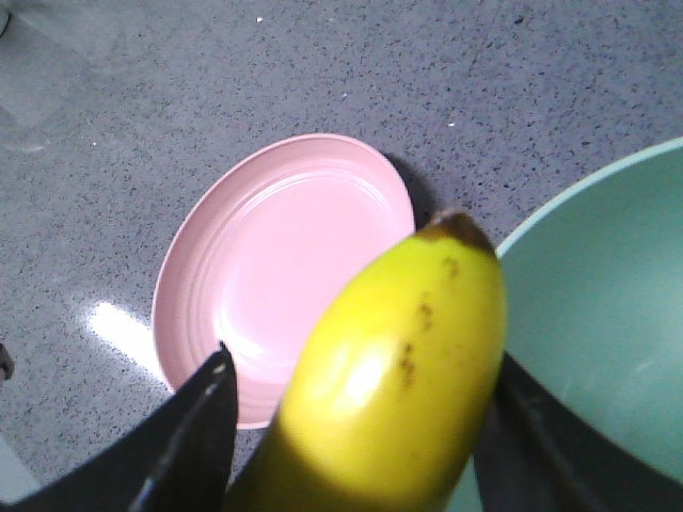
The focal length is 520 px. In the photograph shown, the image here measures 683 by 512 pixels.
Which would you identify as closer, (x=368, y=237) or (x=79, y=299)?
(x=368, y=237)

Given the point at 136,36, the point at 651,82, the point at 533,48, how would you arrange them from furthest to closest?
the point at 136,36, the point at 533,48, the point at 651,82

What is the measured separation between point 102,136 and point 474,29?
0.413 meters

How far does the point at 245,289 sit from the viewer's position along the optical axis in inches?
14.33

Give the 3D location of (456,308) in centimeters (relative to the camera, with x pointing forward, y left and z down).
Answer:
(8.6, -1.8, 1.1)

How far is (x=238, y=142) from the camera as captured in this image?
0.451 metres

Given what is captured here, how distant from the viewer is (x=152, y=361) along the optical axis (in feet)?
1.250

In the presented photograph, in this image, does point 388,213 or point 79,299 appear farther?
point 79,299

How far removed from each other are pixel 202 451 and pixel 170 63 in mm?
570

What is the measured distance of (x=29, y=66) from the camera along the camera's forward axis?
0.798m

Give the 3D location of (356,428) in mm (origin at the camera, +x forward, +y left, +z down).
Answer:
(82, -2, 29)

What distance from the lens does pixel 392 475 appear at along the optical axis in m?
0.082

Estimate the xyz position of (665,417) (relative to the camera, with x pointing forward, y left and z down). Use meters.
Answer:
(0.208, -0.126, 0.068)

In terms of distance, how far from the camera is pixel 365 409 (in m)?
0.082

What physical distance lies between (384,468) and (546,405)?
30mm

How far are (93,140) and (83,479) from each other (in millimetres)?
586

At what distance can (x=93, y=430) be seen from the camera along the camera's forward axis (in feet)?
1.243

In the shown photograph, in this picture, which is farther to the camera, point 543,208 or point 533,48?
point 533,48

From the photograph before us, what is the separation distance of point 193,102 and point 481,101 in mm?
299

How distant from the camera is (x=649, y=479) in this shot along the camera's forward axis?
6.8 centimetres

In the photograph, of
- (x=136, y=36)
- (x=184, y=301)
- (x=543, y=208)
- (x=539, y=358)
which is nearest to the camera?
(x=543, y=208)

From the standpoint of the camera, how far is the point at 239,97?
482 mm
